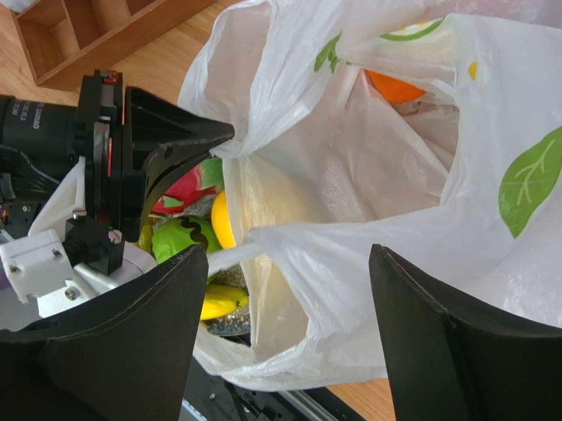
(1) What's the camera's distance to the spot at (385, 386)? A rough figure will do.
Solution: 41 cm
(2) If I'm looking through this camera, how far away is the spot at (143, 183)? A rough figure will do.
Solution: 20 cm
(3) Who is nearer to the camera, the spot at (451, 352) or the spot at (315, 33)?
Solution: The spot at (451, 352)
